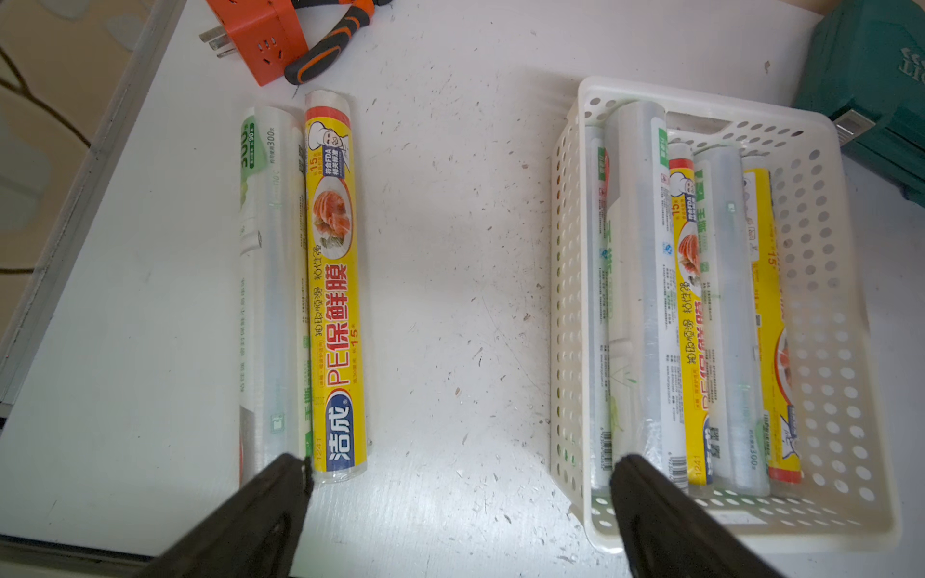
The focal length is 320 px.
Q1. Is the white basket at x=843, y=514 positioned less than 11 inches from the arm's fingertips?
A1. nope

